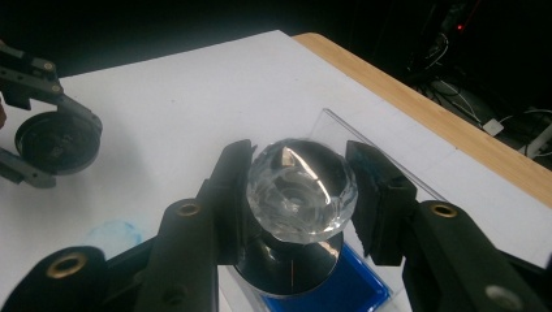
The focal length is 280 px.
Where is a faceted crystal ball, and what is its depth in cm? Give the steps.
Position in the image: (301, 185)
Endpoints: (296, 241), (307, 141)
Size in pixels = √((307 - 296)² + (241 - 141)²) = 101 px
True size ≈ 3.2 cm
Depth = focal length · true size / size in pixels = 280 · 3.2 / 101 = 8.9 cm
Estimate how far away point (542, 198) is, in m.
0.333
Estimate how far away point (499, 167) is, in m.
0.364
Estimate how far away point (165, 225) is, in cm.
6.7
